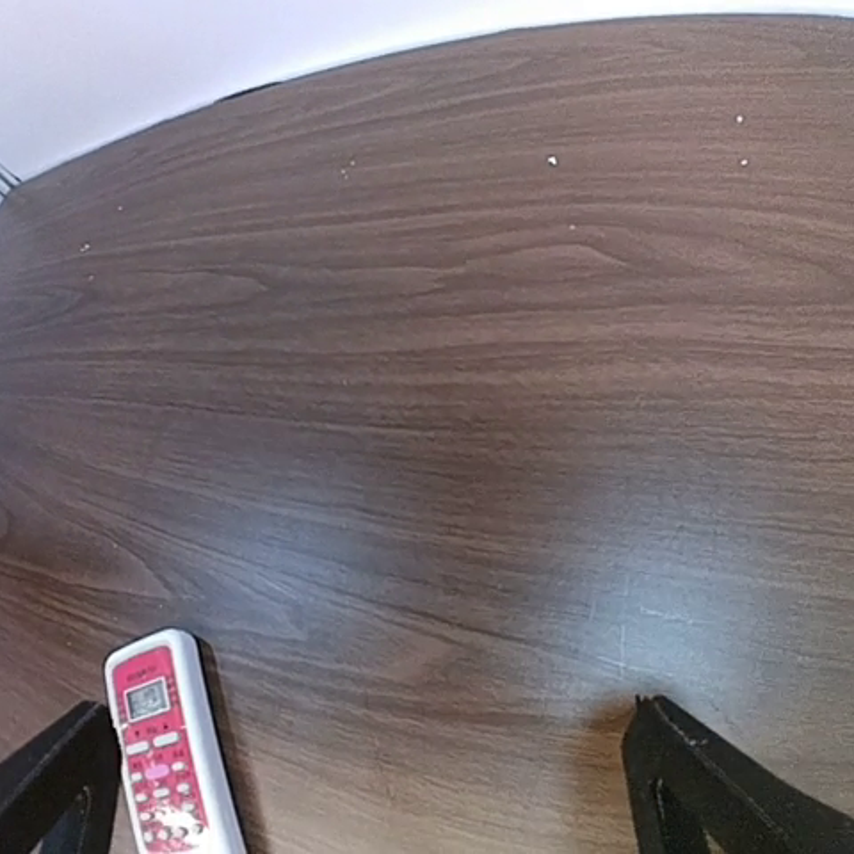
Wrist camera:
the remote at pixel <180, 801> along-axis offset from the jaw tips: 0.070 m.
sideways and up-down fingertip shift to the remote at pixel <180, 801>: Left 0.081 m and down 0.148 m.
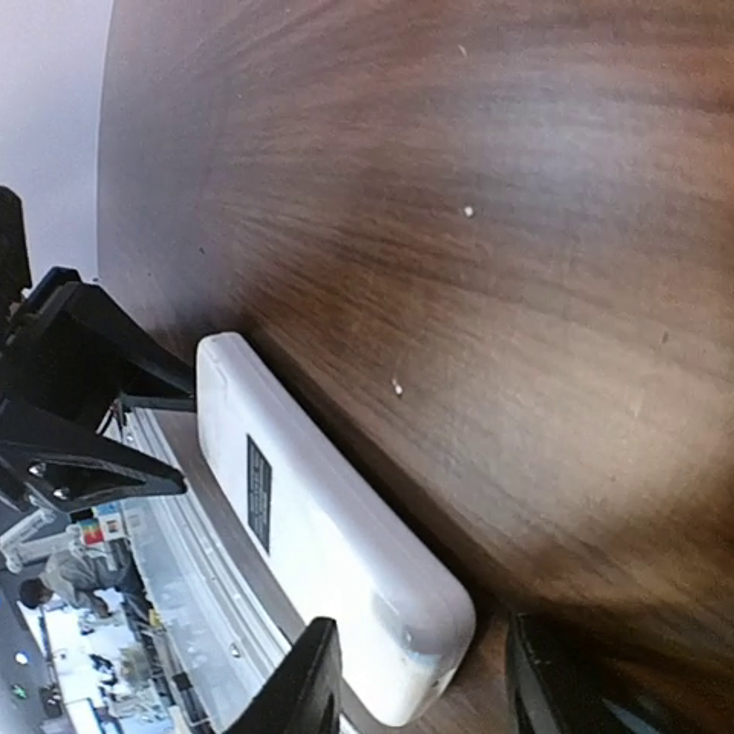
the dark label at pixel <260, 470> along-axis offset from the jaw tips: 0.052 m.
sideways and up-down fingertip shift to the dark label at pixel <260, 470>: Left 0.045 m and up 0.004 m.
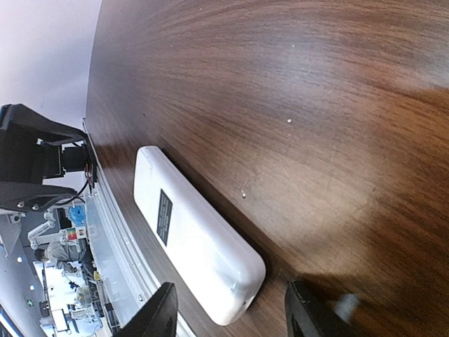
the dark label at pixel <165, 205> along-axis offset from the jaw tips: 0.058 m.
sideways and up-down fingertip shift to the dark label at pixel <165, 205>: Left 0.040 m and up 0.008 m.
